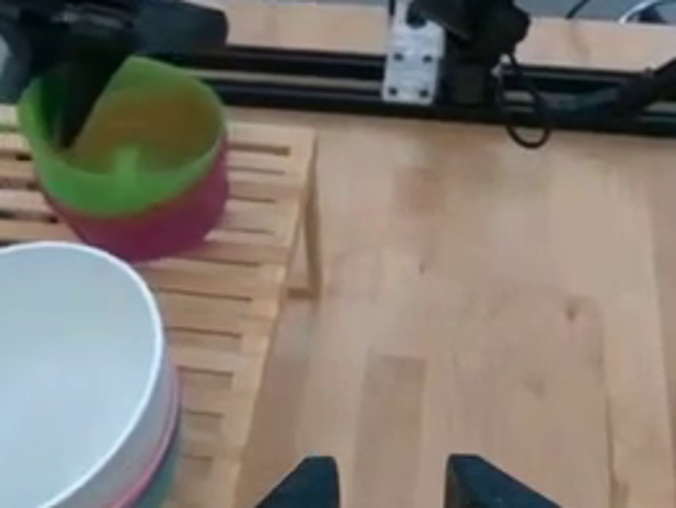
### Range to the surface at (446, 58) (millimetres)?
855 millimetres.

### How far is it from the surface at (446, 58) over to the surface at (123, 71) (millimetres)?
410 millimetres.

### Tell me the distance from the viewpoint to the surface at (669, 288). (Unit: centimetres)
71.9 centimetres.

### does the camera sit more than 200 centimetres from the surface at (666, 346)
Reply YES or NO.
NO.

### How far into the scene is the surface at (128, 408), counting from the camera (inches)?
15.3 inches.

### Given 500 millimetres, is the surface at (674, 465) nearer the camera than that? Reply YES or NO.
NO.

